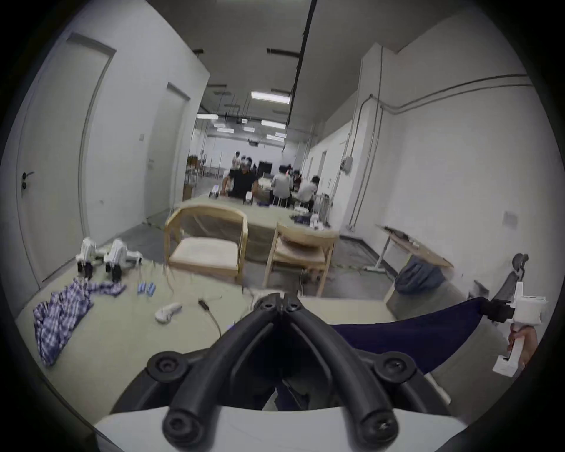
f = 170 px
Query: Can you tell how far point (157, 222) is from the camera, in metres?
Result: 2.33 meters
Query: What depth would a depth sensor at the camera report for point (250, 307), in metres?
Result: 0.72 meters
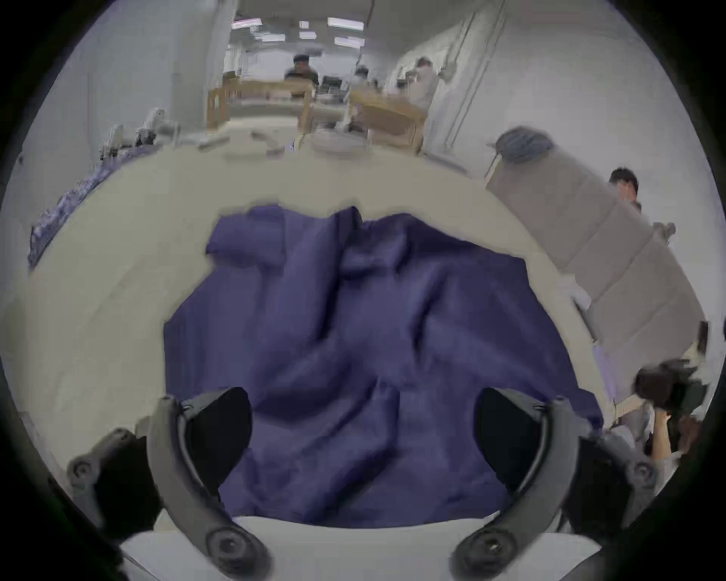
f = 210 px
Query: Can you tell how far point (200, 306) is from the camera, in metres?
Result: 0.18 meters
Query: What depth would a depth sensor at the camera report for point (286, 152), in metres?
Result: 0.50 meters
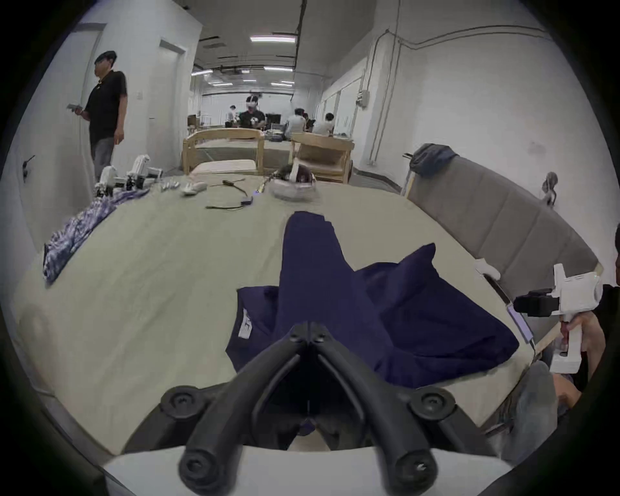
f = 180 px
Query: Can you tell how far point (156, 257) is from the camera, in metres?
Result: 0.34 meters
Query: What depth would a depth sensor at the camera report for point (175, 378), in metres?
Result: 0.17 meters
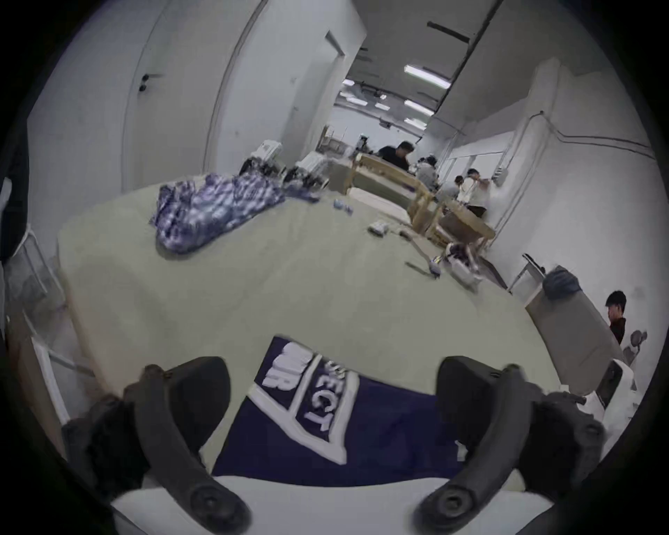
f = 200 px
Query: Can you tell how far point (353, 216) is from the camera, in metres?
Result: 0.81 meters
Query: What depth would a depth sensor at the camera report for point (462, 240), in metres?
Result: 1.59 meters
